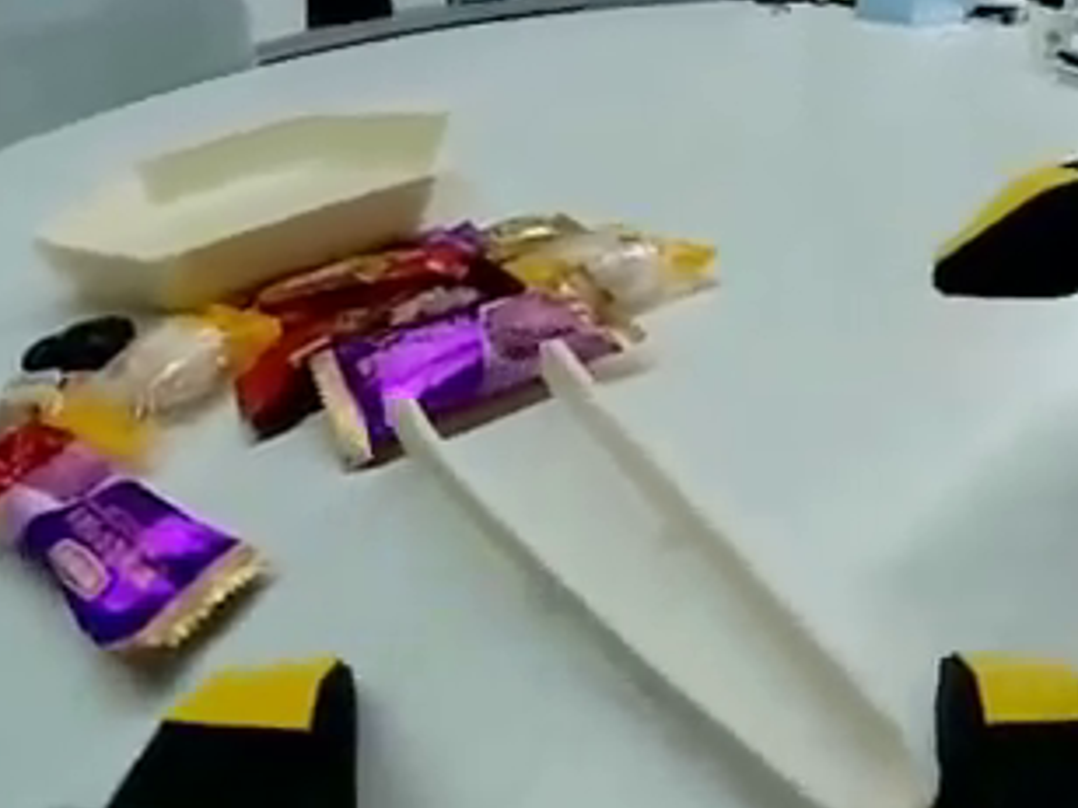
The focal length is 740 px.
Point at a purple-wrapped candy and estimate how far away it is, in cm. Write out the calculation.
Position in the image: (456, 362)
Edges: (328, 414), (570, 305)
Apparent size = sqrt((570 - 328)^2 + (414 - 305)^2) = 265 px
Physical size ≈ 7.4 cm
Depth = focal length * physical size / apparent size = 740 * 7.4 / 265 = 20.7 cm
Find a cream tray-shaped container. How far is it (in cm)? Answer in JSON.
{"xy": [197, 222], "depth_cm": 33.1}
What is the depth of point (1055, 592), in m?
0.134
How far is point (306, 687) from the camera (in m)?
0.097
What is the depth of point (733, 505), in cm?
16.5
